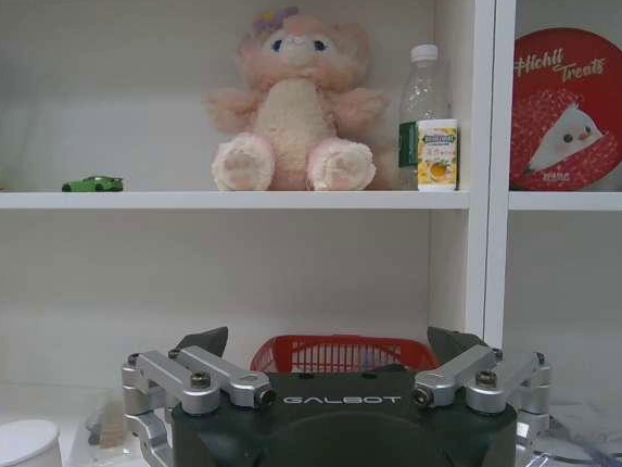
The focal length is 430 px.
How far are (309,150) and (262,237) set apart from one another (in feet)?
0.691

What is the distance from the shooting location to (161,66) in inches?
27.52

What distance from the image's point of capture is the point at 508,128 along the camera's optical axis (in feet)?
1.389

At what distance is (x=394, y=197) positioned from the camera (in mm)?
439

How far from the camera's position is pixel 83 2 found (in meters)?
0.702

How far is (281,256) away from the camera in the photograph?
70.5 cm

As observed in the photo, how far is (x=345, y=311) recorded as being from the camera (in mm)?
700

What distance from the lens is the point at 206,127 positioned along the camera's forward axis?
0.699m

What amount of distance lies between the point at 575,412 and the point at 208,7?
844 millimetres

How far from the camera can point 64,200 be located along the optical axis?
0.479 metres

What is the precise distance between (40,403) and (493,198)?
2.489 feet

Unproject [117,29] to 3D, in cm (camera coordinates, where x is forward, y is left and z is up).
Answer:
(70.1, 31.9, 33.7)

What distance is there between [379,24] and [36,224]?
0.672 meters

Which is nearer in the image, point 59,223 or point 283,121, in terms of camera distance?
point 283,121

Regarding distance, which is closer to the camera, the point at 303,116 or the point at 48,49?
the point at 303,116

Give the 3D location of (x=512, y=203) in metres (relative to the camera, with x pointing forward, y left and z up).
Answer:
(0.429, -0.203, 0.030)

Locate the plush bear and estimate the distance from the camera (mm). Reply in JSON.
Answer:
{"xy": [289, 101], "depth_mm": 563}

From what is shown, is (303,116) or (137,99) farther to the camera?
(137,99)
